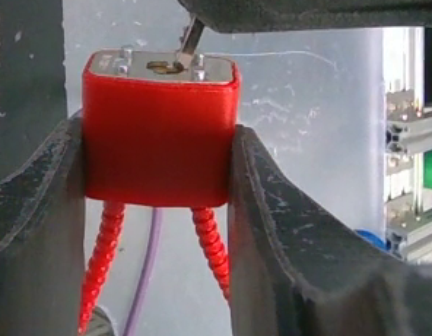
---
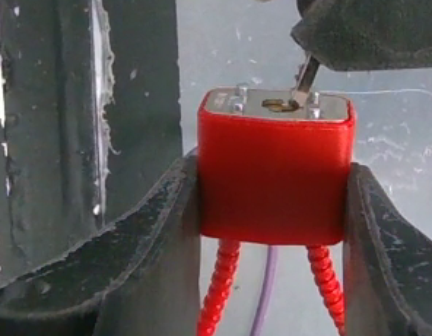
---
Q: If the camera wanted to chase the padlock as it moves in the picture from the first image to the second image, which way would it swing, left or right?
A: right
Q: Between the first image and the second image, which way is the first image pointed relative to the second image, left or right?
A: right
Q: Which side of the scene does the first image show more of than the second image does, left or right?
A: right
